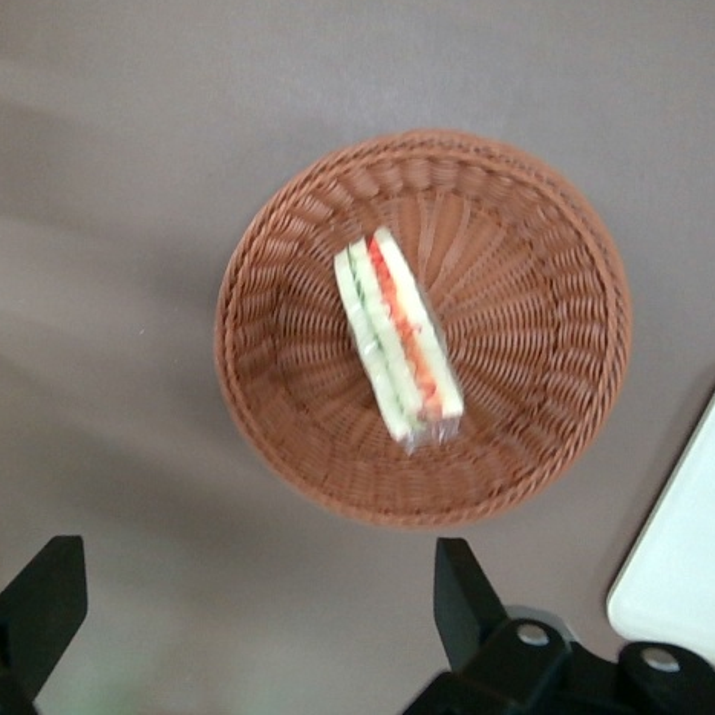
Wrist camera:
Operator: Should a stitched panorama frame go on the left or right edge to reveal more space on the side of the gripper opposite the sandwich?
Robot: left
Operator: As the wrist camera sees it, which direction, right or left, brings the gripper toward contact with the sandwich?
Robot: right
